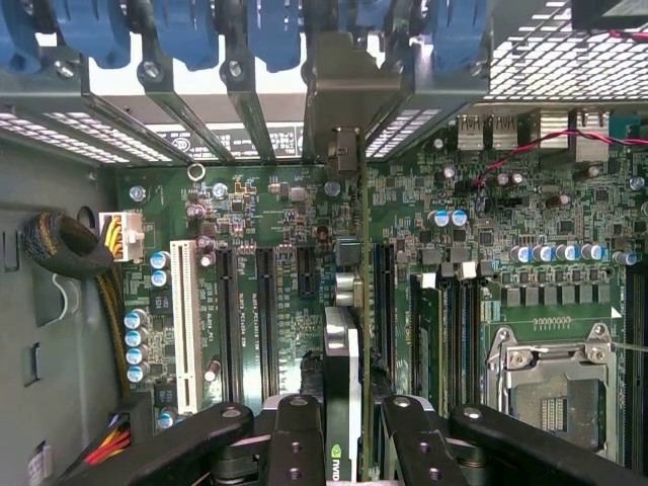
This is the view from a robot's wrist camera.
The gpu at x=342, y=363 has a depth from the camera of 0.13 m.
The picture puts the green motherboard at x=284, y=303 at a depth of 0.21 m.
From the lens, the point at x=249, y=89 is about 0.10 m away.
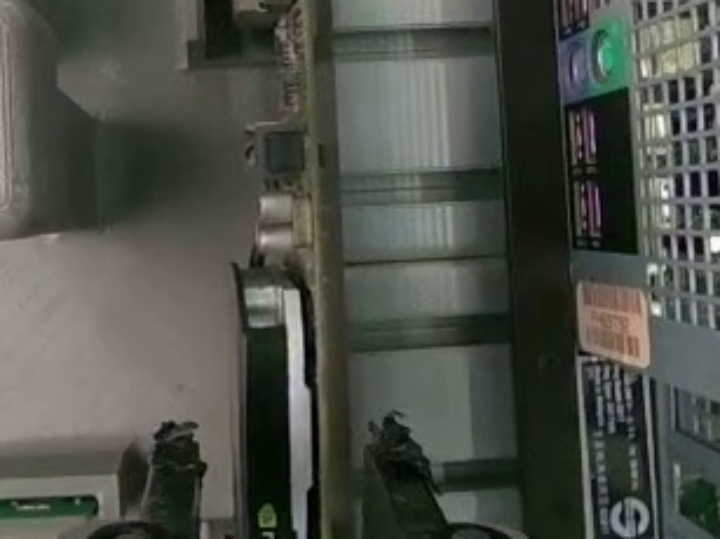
The point at x=313, y=324 has a depth from the camera of 0.17 m.
The picture puts the point at x=177, y=73 at a depth of 0.24 m.
From the lens, the point at x=55, y=305 is about 0.24 m away.
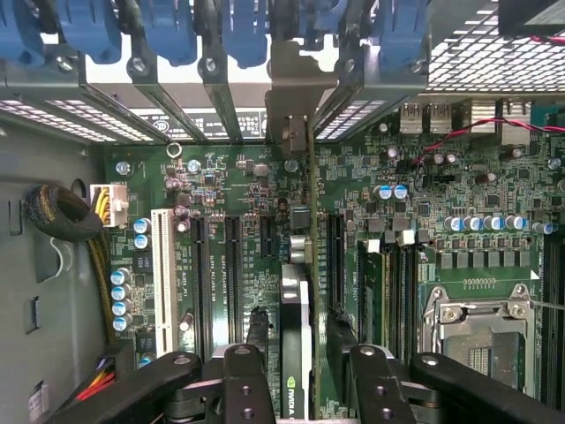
The motherboard at x=239, y=189 has a depth from the camera of 0.21 m.
The picture puts the point at x=490, y=364 at a depth of 0.22 m.
From the lens, the point at x=558, y=155 is about 0.22 m away.
